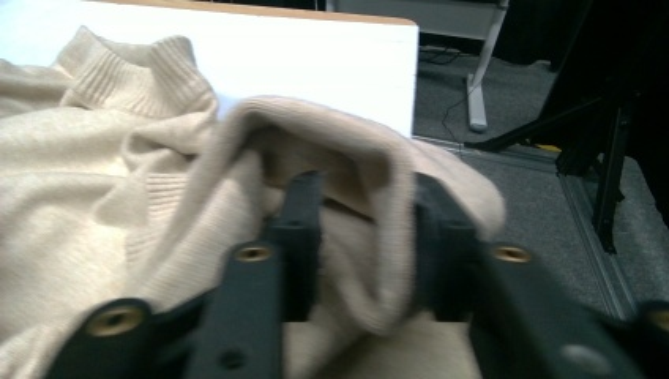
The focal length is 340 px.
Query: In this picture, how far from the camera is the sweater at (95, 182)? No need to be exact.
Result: Looks like 201 mm.
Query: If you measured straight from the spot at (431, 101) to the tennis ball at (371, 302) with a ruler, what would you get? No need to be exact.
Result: I can't answer that: there isn't a tennis ball in the photo.
